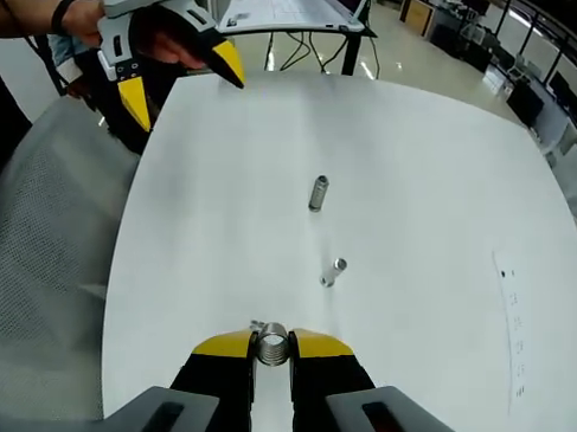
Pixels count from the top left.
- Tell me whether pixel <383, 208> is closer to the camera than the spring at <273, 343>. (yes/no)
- No
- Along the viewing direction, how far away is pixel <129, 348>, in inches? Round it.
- 8 in or so.
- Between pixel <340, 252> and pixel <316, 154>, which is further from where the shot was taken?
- The farther one is pixel <316, 154>.
